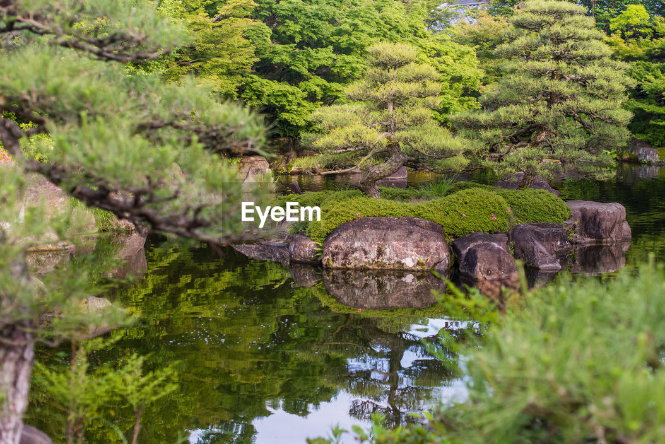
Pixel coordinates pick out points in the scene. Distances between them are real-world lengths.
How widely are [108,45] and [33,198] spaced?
10520 millimetres

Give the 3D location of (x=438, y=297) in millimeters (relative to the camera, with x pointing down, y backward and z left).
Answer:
(505, -4075, -714)

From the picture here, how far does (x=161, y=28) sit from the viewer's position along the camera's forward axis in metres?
3.29

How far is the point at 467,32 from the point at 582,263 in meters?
19.4

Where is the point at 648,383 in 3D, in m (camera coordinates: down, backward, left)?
(0.44, -1.64, -0.86)

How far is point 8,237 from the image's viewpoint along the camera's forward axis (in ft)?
9.21

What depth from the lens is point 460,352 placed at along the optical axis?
2.96 m

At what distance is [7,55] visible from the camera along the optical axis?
3.47m

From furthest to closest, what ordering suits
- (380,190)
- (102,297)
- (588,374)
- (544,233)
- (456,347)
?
(380,190), (544,233), (102,297), (456,347), (588,374)

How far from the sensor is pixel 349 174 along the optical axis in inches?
1165

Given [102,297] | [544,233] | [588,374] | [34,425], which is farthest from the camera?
[544,233]

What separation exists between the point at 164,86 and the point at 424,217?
8.75m

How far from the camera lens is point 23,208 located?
1214cm

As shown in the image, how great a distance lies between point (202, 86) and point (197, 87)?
192 mm

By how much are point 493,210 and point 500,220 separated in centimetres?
24

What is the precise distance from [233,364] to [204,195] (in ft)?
12.6

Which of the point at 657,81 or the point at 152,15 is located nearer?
the point at 152,15

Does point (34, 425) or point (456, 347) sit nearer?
point (456, 347)

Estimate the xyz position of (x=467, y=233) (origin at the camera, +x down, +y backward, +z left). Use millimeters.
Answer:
(211, -11649, -2591)

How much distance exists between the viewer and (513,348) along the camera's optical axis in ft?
6.01

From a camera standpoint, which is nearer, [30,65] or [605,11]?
[30,65]

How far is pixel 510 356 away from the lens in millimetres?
1777

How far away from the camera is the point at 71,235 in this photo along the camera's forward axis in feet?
11.6
